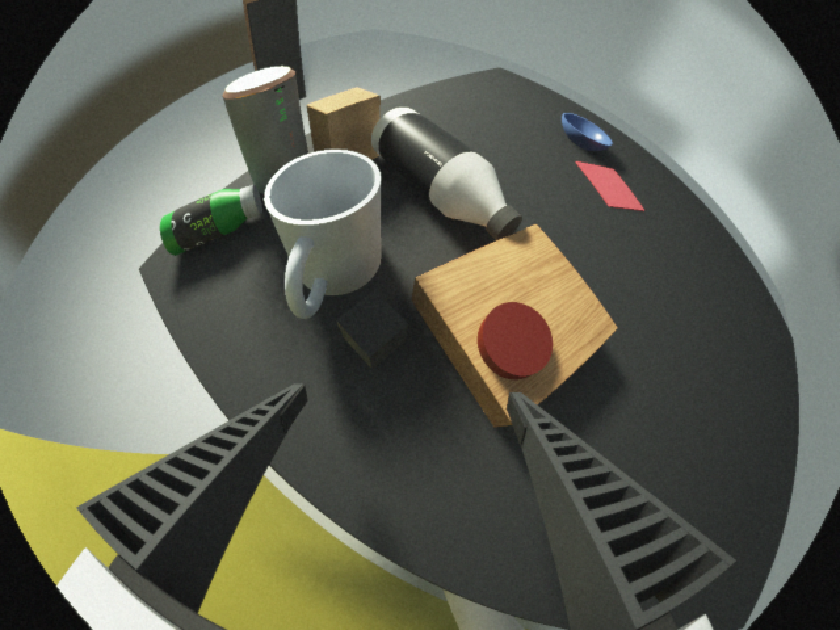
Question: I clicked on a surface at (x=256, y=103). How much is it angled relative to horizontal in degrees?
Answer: 90°

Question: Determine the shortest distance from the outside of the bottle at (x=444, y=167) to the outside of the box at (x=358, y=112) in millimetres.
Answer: 5 mm

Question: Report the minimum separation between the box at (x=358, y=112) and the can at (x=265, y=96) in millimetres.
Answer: 6 mm

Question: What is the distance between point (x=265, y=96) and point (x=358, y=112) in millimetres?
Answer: 93 mm

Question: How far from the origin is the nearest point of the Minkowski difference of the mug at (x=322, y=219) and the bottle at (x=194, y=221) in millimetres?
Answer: 52 mm

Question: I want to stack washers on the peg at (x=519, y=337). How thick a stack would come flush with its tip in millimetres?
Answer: 11 mm

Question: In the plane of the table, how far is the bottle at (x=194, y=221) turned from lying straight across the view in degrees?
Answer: 21°

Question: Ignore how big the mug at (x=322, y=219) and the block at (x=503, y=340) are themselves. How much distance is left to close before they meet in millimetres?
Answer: 36 mm

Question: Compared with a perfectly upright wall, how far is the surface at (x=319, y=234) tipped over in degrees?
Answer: 0°

